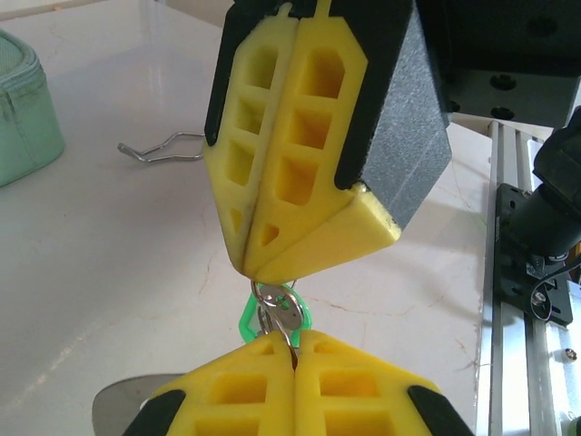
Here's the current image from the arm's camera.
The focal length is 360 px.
State the up/down offset of the keys at (289, 309) from the gripper's pointing line in the end effector's frame. Report lengths in inches.
up: 0.3
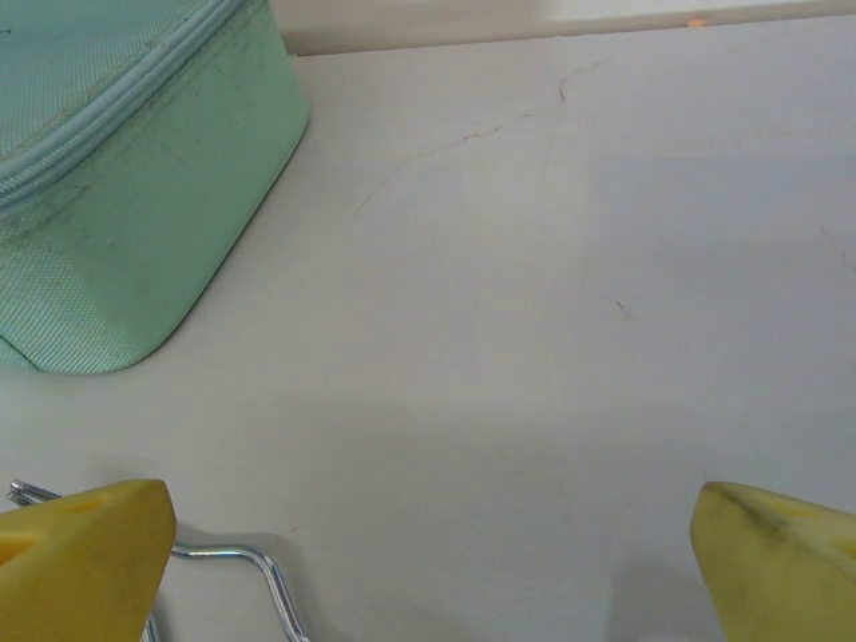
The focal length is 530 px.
State the up/down offset of the mint green zip case at (122, 174) from the gripper's pointing line in the end effector's frame. Report lengths in inches.
up: 1.4
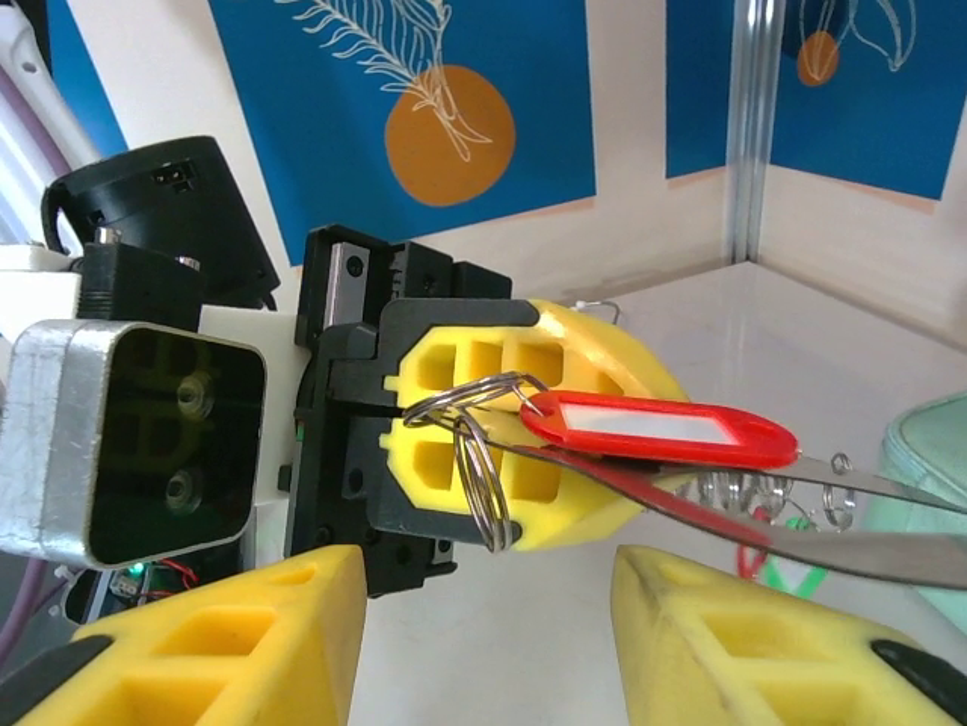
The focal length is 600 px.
State the up/down offset of the red-tagged key at (658, 428) from the gripper's pointing line in the end effector's frame. Report lengths in inches.
up: 0.7
